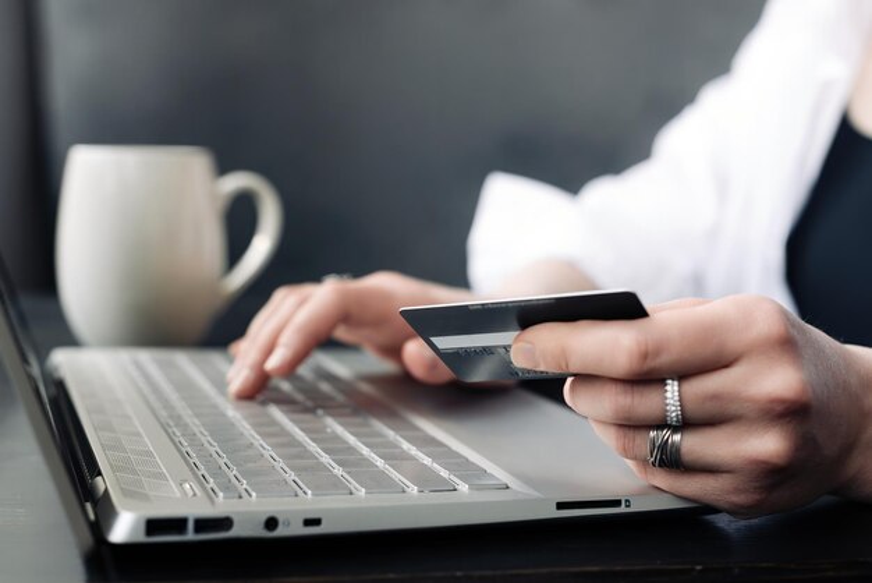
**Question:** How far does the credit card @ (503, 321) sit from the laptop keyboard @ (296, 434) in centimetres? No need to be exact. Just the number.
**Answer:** 13

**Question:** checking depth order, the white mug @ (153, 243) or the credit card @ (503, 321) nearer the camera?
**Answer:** credit card

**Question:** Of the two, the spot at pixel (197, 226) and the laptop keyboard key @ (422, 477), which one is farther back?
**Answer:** spot at pixel (197, 226)

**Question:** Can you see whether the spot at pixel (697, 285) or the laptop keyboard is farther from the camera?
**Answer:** spot at pixel (697, 285)

